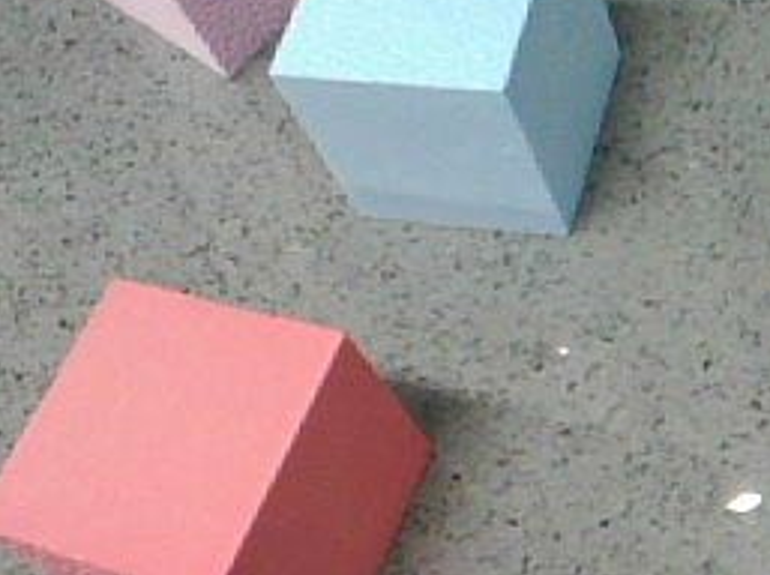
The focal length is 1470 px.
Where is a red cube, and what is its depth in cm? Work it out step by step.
Position in the image: (214, 468)
Opposite edges: (49, 394), (390, 540)
Size in the image = √((390 - 49)² + (540 - 394)²) = 371 px
Real size ≈ 8.1 cm
Depth = focal length × real size / size in the image = 1470 × 8.1 / 371 = 32.1 cm
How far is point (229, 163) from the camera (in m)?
0.417
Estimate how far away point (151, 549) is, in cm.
29.4
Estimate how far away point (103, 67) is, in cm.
44.5
